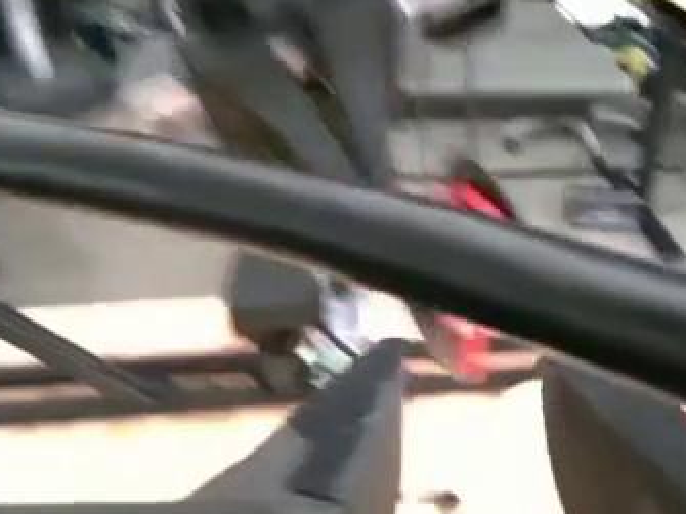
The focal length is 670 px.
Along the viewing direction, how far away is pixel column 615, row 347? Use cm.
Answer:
4.4 centimeters.
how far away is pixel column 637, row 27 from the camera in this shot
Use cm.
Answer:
269.5 centimeters.
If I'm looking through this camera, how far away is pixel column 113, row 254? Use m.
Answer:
2.459 meters.
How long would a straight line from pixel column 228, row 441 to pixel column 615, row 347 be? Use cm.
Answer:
63.2 centimeters.
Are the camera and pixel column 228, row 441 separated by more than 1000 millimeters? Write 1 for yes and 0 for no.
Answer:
0
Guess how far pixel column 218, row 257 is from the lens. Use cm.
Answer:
239.7 centimeters.
